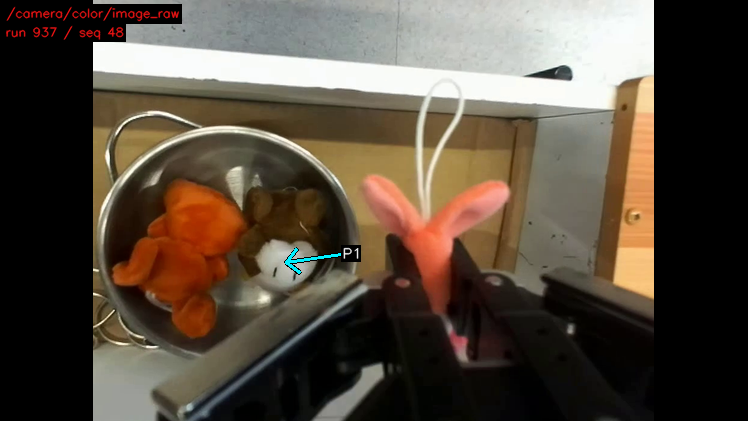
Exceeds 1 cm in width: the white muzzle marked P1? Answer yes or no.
yes
